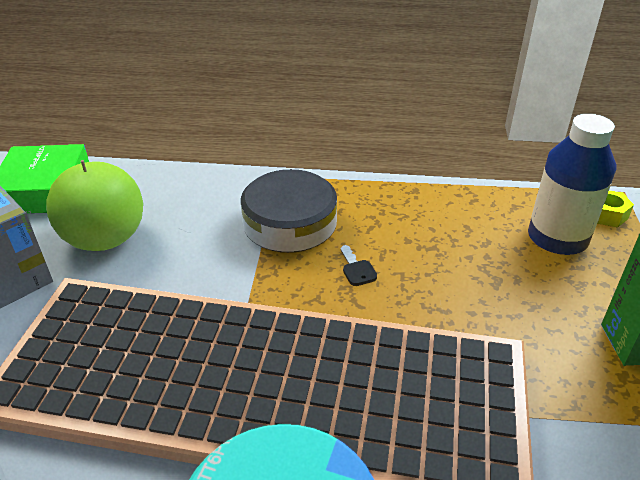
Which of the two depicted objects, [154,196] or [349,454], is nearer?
[349,454]

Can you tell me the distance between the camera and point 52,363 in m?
0.431

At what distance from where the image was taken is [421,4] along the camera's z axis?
10.397 feet

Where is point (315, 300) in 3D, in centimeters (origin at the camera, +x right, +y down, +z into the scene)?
(-0.4, 4.8, 49.5)

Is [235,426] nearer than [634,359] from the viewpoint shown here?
Yes

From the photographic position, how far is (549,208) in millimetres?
515

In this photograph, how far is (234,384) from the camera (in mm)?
413

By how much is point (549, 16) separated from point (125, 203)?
1731 millimetres

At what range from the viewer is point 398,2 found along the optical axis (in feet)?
10.477

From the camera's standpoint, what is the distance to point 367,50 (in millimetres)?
2745

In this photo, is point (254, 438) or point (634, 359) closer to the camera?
point (254, 438)

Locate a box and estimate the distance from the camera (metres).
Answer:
[37, 172], 0.588 metres

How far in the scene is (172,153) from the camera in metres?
2.117

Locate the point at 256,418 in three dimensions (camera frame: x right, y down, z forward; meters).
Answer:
(-0.040, 0.113, 0.393)

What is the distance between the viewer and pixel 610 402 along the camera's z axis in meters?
0.420

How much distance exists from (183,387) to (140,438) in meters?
0.042

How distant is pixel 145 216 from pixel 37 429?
233 mm

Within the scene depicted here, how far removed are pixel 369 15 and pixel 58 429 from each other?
9.726ft

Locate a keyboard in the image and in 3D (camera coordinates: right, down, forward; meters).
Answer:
(262,375), at (-0.039, 0.091, 0.418)
